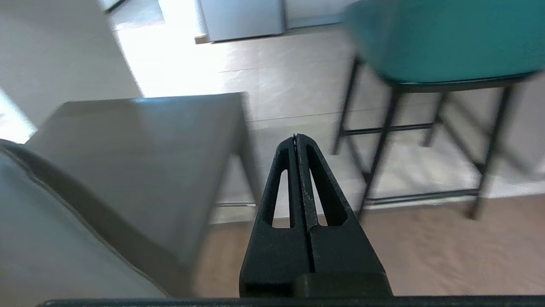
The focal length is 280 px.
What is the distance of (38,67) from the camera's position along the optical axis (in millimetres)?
756

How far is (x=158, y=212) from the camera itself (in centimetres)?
35.3

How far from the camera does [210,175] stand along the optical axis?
396 millimetres

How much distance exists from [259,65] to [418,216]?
142.5 cm

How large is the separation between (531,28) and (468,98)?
0.874 m

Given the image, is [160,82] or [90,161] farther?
[160,82]

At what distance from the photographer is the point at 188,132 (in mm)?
472

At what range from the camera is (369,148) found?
4.078 feet

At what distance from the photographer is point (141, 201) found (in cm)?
36.9

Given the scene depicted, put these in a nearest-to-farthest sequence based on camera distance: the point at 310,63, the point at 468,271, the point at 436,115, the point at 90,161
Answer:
the point at 90,161
the point at 468,271
the point at 436,115
the point at 310,63

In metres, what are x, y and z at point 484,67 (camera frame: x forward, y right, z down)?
(0.535, 0.414, -0.173)

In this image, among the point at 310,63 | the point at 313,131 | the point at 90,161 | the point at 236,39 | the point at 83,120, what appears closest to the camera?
the point at 90,161

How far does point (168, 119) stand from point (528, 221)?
1.161m

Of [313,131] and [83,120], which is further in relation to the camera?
[313,131]

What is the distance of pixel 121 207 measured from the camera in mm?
366

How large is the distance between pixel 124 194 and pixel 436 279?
34.59 inches

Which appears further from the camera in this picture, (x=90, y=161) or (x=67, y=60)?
(x=67, y=60)

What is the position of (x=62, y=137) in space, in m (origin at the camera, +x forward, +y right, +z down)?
(0.506, -0.393, -0.034)

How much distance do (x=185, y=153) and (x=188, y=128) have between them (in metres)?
0.067

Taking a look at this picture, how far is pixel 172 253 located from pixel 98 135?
1.027ft

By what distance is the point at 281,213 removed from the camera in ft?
3.415

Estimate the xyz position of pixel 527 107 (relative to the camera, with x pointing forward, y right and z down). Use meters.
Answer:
(0.935, 0.871, -0.166)

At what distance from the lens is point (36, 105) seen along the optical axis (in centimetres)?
74.0
